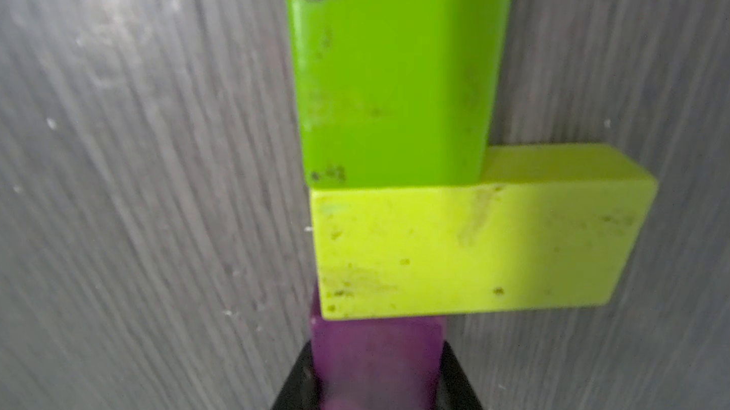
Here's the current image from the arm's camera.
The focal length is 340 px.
| gripper tip distance to the purple block at pixel (374, 341) | 1.1 inches |
| gripper-frame offset to the crosswise lime block at pixel (474, 246) | Right: 0.6 inches, up: 1.9 inches, back: 0.6 inches |
